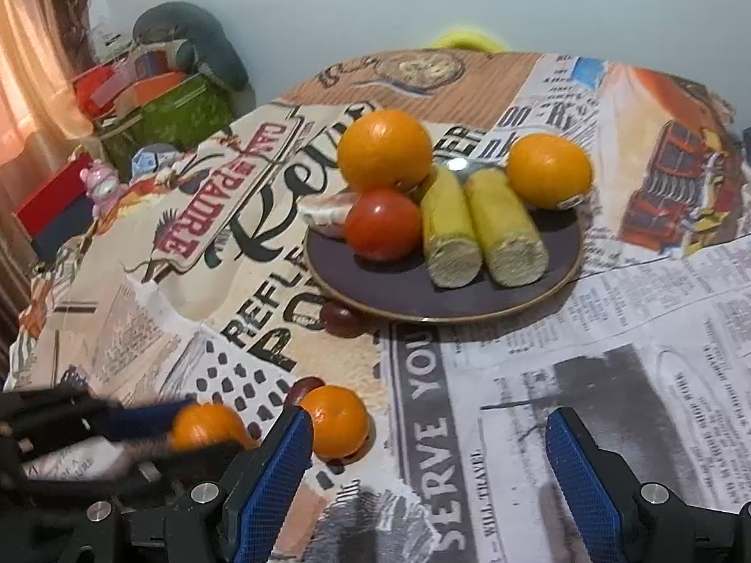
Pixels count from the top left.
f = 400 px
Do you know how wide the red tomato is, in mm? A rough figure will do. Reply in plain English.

It measures about 49 mm.

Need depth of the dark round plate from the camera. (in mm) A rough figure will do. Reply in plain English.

Maybe 240 mm.

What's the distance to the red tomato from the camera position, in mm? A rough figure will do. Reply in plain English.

About 235 mm.

